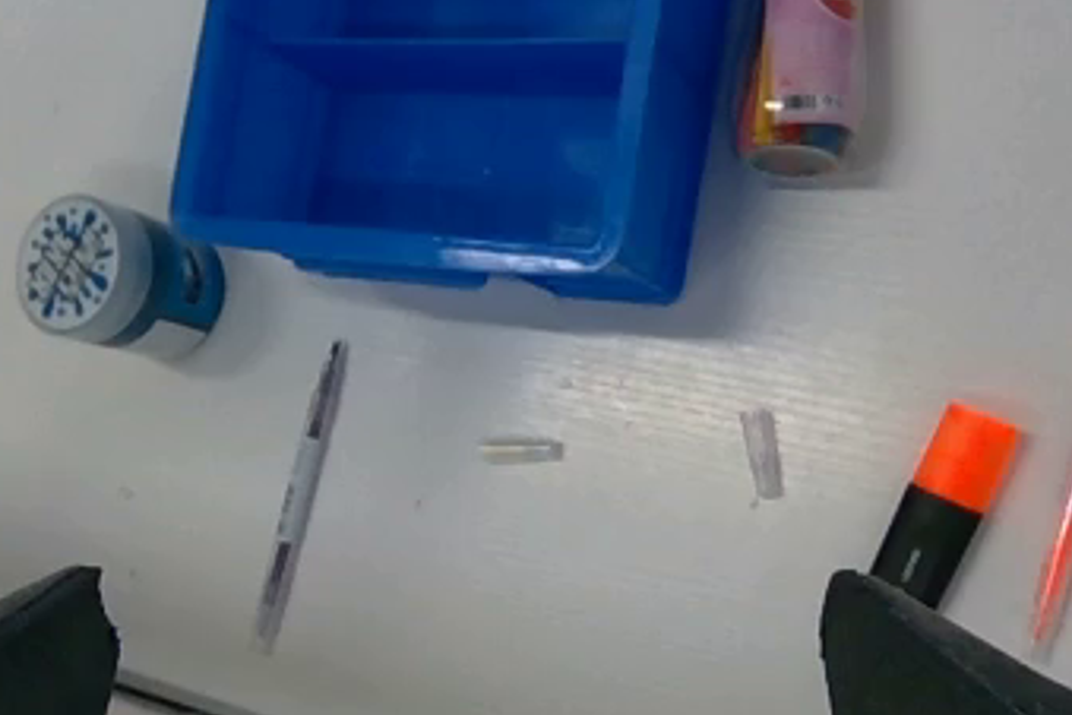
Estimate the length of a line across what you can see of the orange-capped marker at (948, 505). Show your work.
Physical size ≈ 2.5 cm
Edges: (911, 487), (979, 521)
Size in the image = √((979 − 911)² + (521 − 487)²) = 76 px
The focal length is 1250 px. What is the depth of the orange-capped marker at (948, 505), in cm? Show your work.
Distance from the camera = focal length × physical size ÷ size in the image = 1250 × 2.5 ÷ 76 = 41.1 cm
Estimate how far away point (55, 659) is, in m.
0.13
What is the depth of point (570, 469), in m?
0.51
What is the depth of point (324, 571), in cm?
55.4
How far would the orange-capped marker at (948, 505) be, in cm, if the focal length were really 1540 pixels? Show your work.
Distance from the camera = focal length × physical size ÷ size in the image = 1540 × 2.5 ÷ 76 = 50.7 cm
